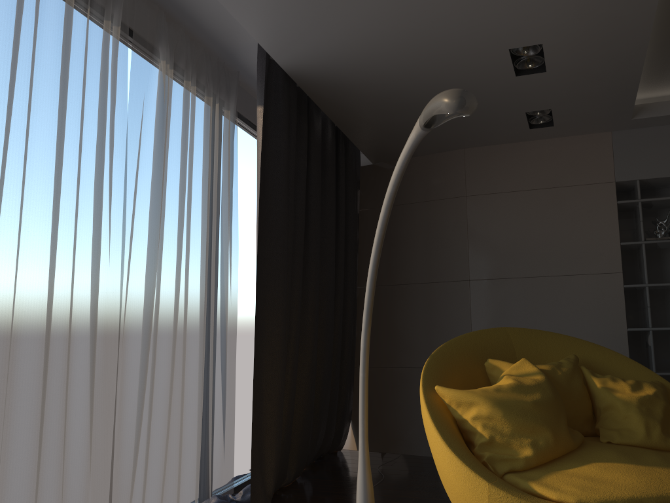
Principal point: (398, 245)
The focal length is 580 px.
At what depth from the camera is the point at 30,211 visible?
2190mm

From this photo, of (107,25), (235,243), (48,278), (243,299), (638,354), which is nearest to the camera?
(48,278)

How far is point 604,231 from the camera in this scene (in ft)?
14.4

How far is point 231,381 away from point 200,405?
1.39ft

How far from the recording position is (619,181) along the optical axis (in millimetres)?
4403

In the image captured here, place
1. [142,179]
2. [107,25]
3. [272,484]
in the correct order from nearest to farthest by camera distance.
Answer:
[107,25] → [142,179] → [272,484]

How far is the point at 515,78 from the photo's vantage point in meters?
3.51

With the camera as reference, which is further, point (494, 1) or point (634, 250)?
point (634, 250)

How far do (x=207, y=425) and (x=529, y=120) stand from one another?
9.97ft

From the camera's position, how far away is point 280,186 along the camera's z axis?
3486mm

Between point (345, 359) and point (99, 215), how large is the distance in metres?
2.63

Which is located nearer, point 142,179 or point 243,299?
point 142,179

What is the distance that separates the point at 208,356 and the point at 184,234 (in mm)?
721

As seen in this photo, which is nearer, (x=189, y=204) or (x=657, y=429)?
(x=657, y=429)

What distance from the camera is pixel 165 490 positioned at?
2896 mm

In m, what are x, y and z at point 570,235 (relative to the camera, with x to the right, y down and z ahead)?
(1.34, -0.08, 4.46)

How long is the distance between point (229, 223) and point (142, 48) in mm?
1102

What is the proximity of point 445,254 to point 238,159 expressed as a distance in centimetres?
182

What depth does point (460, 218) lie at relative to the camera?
475 cm

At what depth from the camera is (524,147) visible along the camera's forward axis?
466 cm

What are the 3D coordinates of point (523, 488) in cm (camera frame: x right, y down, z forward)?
(48, 93, 222)

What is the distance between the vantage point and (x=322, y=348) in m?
4.23

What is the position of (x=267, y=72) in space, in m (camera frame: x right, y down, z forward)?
(-0.79, -1.05, 3.48)
